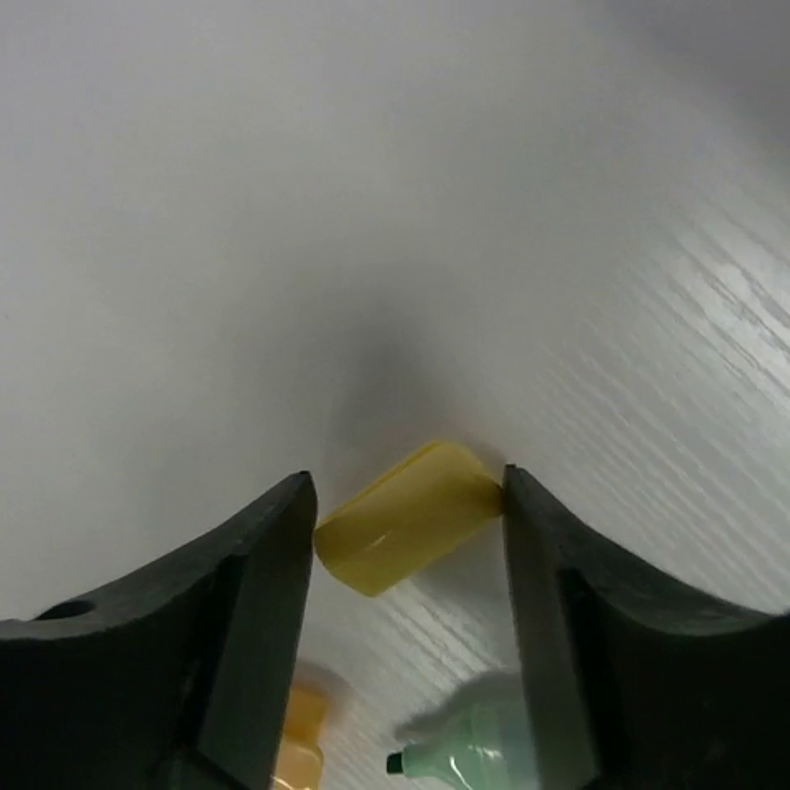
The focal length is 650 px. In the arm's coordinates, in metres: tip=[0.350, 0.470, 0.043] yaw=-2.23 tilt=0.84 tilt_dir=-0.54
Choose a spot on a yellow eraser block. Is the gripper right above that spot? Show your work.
Yellow eraser block: at (440, 494)
Going straight down, the gripper lands at: (408, 483)
Gap right in the picture ≈ 0.008 m
Gap up in the picture ≈ -0.002 m
Picture right, in the arm's axes = (cos(yaw), sin(yaw)) = (cos(-2.23), sin(-2.23)) = (-0.612, -0.790)
Picture up, in the arm's axes = (-sin(yaw), cos(yaw)) = (0.790, -0.612)
Move = gap right × picture right + gap up × picture up = 0.008 × (-0.612, -0.790) + (-0.002) × (0.790, -0.612) = (-0.006, -0.005) m
Goal = tip + move = (0.350, 0.470) + (-0.006, -0.005) = (0.344, 0.465) m
Distance to move = √((-0.006)² + (-0.005)²) = 0.008 m
Lined up (within 0.02 m)? 0.008 < 0.02, so yes
